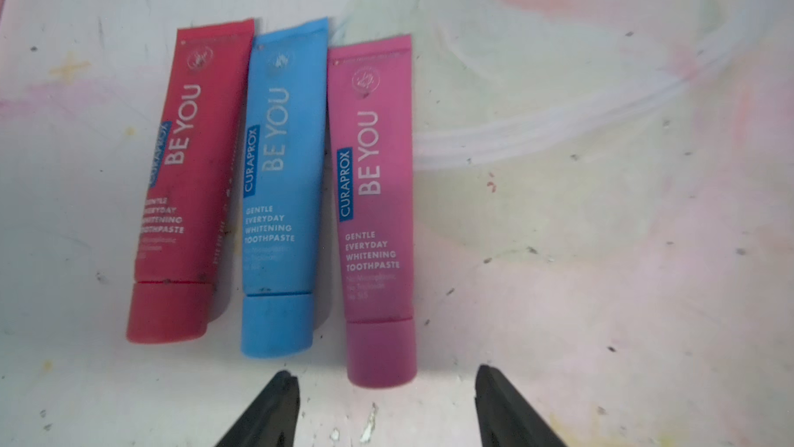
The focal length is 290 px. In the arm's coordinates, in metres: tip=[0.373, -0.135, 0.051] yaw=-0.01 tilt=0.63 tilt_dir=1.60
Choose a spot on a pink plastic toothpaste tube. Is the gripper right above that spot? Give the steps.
Pink plastic toothpaste tube: pixel (371, 95)
Spot straight below the gripper: (389, 353)
Error right in the image: about -0.008 m
Error up in the image: about 0.105 m
Image right, in the arm's axes = (cos(yaw), sin(yaw)) = (cos(-0.01), sin(-0.01)) = (1.000, -0.010)
Image up, in the arm's axes = (-sin(yaw), cos(yaw)) = (0.010, 1.000)
Move = error right * image right + error up * image up = -0.008 * (1.000, -0.010) + 0.105 * (0.010, 1.000) = (-0.007, 0.105) m
Target = tip + move = (0.373, -0.135) + (-0.007, 0.105) = (0.366, -0.030) m
Length of the move = sqrt((-0.007)^2 + 0.105^2) = 0.105 m
Lined up (within 0.02 m)? 0.105 >= 0.02, so no
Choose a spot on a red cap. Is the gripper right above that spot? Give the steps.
Red cap: pixel (170, 306)
Spot straight below the gripper: (389, 353)
Error right in the image: about -0.090 m
Error up in the image: about 0.016 m
Image right, in the arm's axes = (cos(yaw), sin(yaw)) = (cos(-0.01), sin(-0.01)) = (1.000, -0.010)
Image up, in the arm's axes = (-sin(yaw), cos(yaw)) = (0.010, 1.000)
Move = error right * image right + error up * image up = -0.090 * (1.000, -0.010) + 0.016 * (0.010, 1.000) = (-0.090, 0.017) m
Target = tip + move = (0.373, -0.135) + (-0.090, 0.017) = (0.283, -0.118) m
Length of the move = sqrt((-0.090)^2 + 0.017^2) = 0.092 m
Lined up (within 0.02 m)? 0.092 >= 0.02, so no
